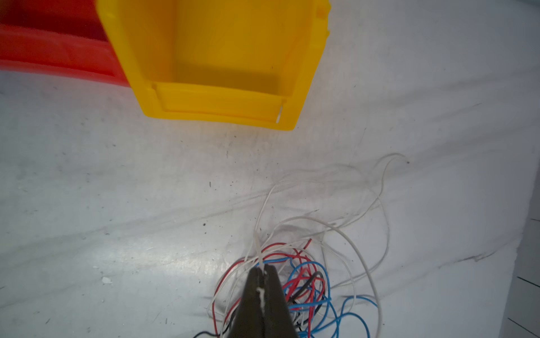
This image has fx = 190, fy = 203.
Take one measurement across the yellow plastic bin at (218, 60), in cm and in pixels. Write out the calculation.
Actual span ≈ 12.1 cm
Edge pixels: (121, 65), (317, 65)
Span in the image = 317 - 121 = 196 px
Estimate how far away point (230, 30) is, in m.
0.175
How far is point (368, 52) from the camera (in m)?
0.193
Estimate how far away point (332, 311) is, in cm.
20.6
